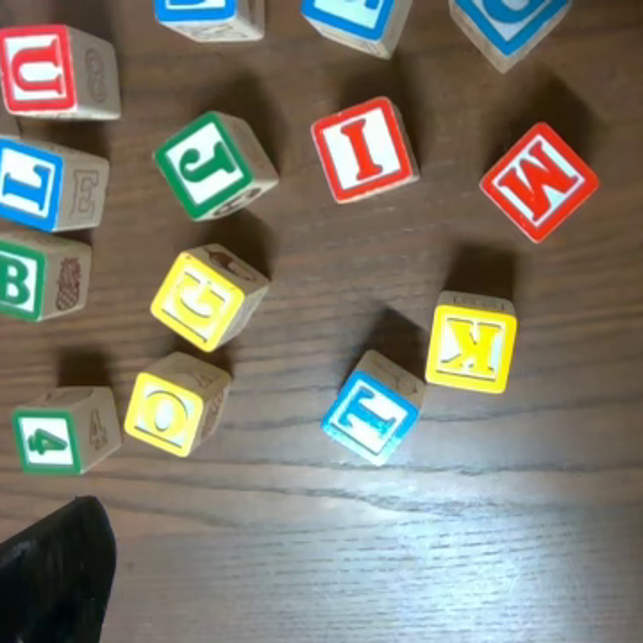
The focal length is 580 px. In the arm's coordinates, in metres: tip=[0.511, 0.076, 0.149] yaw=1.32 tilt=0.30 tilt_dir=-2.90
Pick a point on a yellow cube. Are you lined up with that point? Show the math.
Yellow cube: pixel (475, 322)
Where the gripper would land: (438, 357)
Error right in the picture ≈ 0.014 m
Error up in the picture ≈ 0.014 m
Picture right, in the arm's axes = (cos(yaw), sin(yaw)) = (cos(1.32), sin(1.32)) = (0.248, 0.969)
Picture up, in the arm's axes = (-sin(yaw), cos(yaw)) = (-0.969, 0.248)
Move = error right · picture right + error up · picture up = 0.014 · (0.248, 0.969) + 0.014 · (-0.969, 0.248) = (-0.010, 0.017) m
New position = tip + move = (0.511, 0.076) + (-0.010, 0.017) = (0.501, 0.093) m
Distance to move = √((-0.010)² + 0.017²) = 0.01972 m
Lined up (within 0.02 m)? 0.01972 < 0.02, so yes
